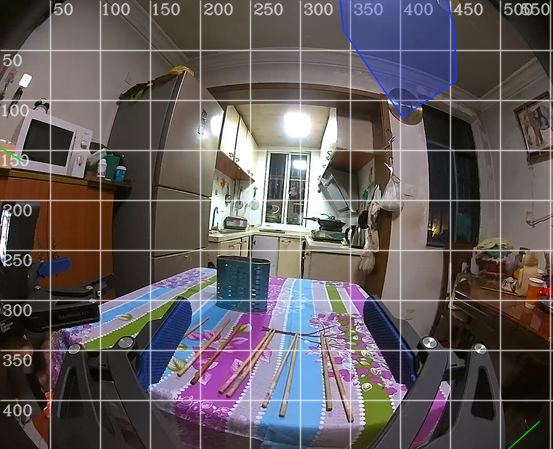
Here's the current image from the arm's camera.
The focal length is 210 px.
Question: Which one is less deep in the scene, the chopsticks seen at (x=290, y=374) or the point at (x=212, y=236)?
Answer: The chopsticks seen at (x=290, y=374)

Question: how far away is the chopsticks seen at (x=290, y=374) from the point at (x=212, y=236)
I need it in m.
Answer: 1.71 metres

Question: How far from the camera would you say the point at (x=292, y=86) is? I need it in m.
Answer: 1.44 metres

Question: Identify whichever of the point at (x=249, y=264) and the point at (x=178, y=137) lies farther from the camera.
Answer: The point at (x=178, y=137)

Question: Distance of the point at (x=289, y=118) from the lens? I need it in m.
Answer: 2.52 metres

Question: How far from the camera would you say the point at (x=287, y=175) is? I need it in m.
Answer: 3.78 metres

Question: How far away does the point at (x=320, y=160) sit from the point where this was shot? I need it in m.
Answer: 3.53 metres

